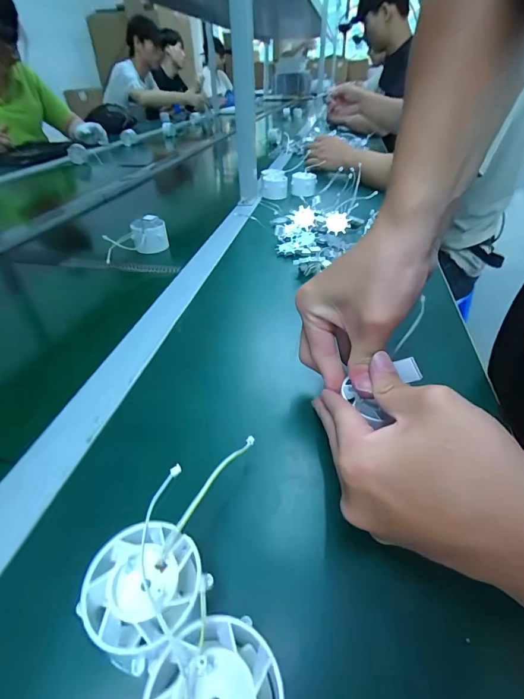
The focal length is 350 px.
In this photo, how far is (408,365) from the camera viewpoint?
0.23 m

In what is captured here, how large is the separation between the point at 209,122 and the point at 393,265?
2.24 metres

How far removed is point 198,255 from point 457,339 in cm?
34.4

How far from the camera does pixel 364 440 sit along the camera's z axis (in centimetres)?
18.0

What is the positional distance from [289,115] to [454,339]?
6.726 ft

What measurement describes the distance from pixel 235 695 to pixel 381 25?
1891 mm

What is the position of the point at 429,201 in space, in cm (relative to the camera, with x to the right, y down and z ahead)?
(10.4, -9.2, 21.7)

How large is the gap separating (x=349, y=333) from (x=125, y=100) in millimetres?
2293

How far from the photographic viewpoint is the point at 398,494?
16.2cm

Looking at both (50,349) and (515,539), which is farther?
(50,349)

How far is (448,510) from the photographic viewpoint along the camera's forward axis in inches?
6.07

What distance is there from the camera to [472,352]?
30.4 cm

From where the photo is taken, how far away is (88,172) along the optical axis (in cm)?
108.7

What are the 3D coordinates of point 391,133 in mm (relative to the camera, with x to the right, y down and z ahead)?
(495, -824, 1334)

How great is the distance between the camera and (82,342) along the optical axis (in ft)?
2.90

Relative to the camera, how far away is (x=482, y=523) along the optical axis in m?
0.15

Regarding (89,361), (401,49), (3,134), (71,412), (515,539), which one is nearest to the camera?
(515,539)

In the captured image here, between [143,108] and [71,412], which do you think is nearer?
[71,412]

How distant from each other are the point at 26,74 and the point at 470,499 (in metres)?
1.73

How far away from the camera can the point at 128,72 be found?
6.050ft

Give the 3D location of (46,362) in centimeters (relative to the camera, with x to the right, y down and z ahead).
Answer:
(-52.1, 3.1, 84.4)

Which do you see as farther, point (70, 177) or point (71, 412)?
point (70, 177)

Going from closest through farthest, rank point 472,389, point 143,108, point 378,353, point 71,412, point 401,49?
point 378,353
point 71,412
point 472,389
point 401,49
point 143,108
